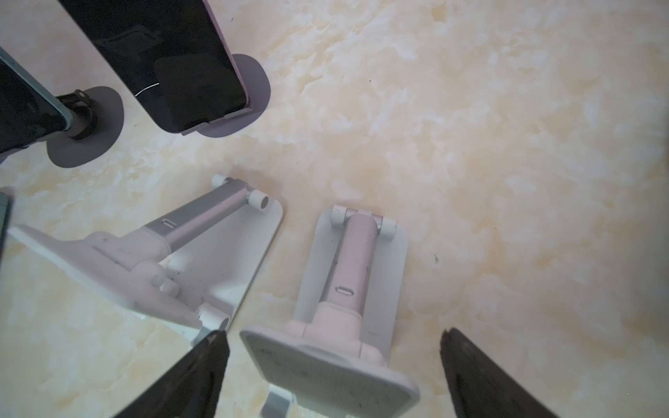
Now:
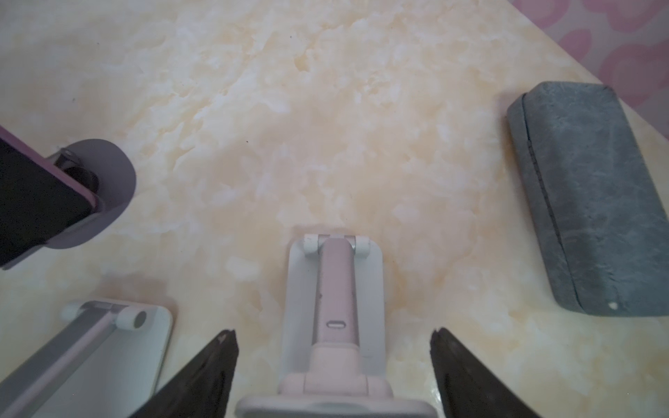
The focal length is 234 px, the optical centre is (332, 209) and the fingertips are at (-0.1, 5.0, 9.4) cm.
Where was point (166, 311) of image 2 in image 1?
[280, 206]
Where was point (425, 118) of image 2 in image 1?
[571, 92]
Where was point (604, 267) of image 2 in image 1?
out of view
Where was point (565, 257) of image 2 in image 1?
out of view
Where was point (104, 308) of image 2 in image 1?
[242, 184]
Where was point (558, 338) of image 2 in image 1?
out of view
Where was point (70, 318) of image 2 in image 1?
[217, 185]
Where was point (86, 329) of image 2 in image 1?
[226, 197]
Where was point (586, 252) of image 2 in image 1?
out of view
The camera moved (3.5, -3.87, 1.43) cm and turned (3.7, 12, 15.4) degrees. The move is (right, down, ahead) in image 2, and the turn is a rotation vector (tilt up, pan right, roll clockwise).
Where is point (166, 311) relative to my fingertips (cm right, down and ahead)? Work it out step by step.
Same point in image 1: (280, 206)
Lens distortion: small, but non-square pixels can throw off triangulation
Depth ≈ 15.4 cm
Right of the camera ≈ -11.0 cm
Down from the camera ≈ 6.3 cm
Offset = (right, down, depth) - fingertips = (-11.0, 6.3, 15.4) - (-0.1, 5.0, 9.4) = (-10.9, 1.3, 6.0) cm
Between the fingers? no
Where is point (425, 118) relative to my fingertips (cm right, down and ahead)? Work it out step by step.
Same point in image 1: (571, 92)
Lens distortion: small
Without the rotation = (571, 92) rotated by (-3.7, -12, -15.4) degrees = (454, 83)
Shift in y = 83 - 118 = -35 px
Pixels from centre = 83 - 209 = -126 px
Depth = (focal length · move down - pixels from centre · move ahead) / shift = (234 · (-3.87) - (-126) · 1.43) / (-35) = (-905.58 - (-180.18)) / (-35) = -725.4 / (-35) = 20.7 cm
Right of the camera ≈ 8.2 cm
Down from the camera ≈ -7.6 cm
Offset = (right, down, depth) - fingertips = (8.2, -7.6, 20.7) - (-0.1, 5.0, 9.4) = (8.3, -12.6, 11.3) cm
Between the fingers? no
